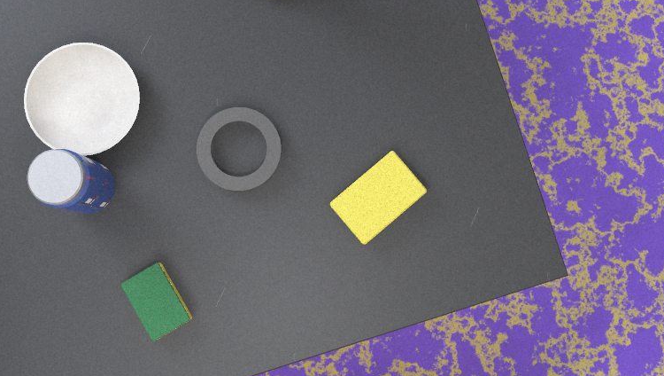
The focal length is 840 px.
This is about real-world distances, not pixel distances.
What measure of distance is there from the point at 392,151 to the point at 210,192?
0.839 ft

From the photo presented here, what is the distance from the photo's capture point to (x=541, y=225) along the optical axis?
115.9 cm

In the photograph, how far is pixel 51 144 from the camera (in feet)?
3.699

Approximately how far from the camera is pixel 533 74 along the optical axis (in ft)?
6.035

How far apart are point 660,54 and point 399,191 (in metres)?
1.000

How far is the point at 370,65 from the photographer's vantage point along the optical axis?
1.175 meters

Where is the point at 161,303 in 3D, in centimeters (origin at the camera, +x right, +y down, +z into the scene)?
(-22.5, 15.3, 111.8)

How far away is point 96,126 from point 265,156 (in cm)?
23.4

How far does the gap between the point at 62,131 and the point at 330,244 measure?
39.6cm

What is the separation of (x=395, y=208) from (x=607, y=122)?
88.8 centimetres

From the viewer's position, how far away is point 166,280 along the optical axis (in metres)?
1.121

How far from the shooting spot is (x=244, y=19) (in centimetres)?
117.8

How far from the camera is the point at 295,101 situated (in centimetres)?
116.9

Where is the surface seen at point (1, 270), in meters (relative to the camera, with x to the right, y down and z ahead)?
(-0.446, 0.112, 1.145)

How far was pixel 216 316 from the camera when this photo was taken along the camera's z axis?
3.750 ft

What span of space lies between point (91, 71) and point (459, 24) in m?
0.515

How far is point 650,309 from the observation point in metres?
1.800

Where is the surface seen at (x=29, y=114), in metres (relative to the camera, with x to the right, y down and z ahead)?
(-0.404, -0.098, 1.131)
